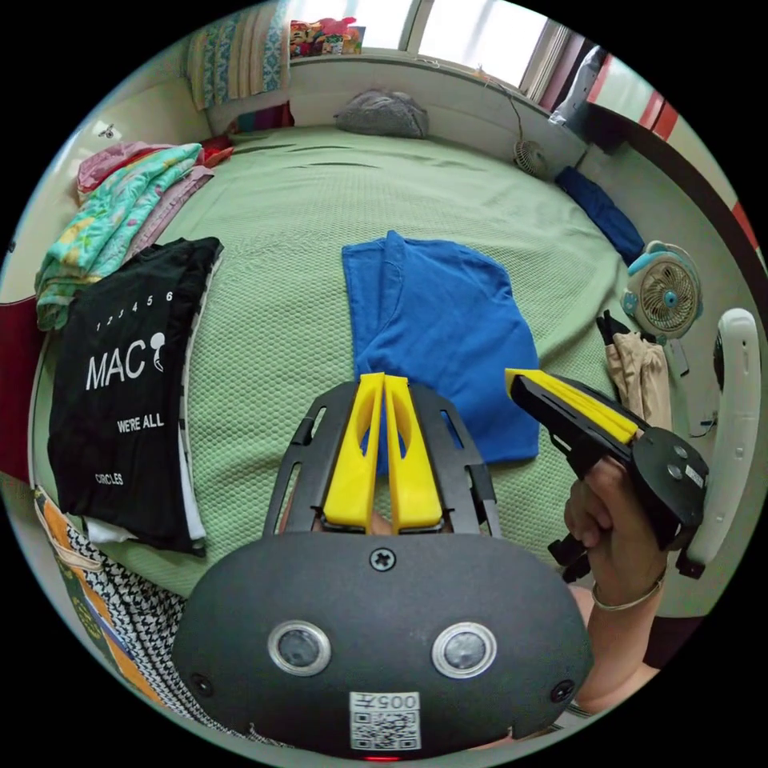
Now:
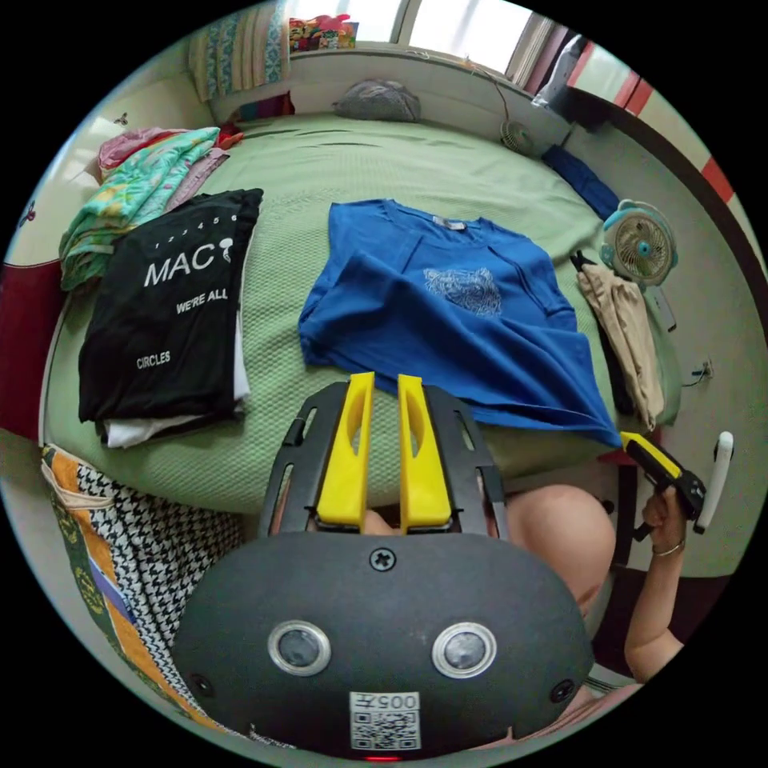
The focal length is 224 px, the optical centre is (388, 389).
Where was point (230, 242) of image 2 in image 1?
[161, 338]
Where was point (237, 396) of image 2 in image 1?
[193, 537]
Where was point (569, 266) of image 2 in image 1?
[595, 331]
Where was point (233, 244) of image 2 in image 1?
[165, 342]
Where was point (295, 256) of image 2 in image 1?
[246, 349]
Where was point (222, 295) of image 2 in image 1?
[157, 422]
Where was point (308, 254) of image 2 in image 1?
[262, 346]
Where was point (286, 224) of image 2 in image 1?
[242, 291]
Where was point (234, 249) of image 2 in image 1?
[168, 348]
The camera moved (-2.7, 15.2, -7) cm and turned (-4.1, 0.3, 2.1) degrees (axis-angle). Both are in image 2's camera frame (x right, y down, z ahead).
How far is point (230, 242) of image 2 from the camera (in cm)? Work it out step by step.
Match in image 1: (161, 338)
Lens distortion: too large to triangulate
Depth by eye ≈ 23.1 cm
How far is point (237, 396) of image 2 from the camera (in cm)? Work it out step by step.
Match in image 1: (193, 537)
Lens distortion: too large to triangulate
Depth by eye ≈ 23.7 cm
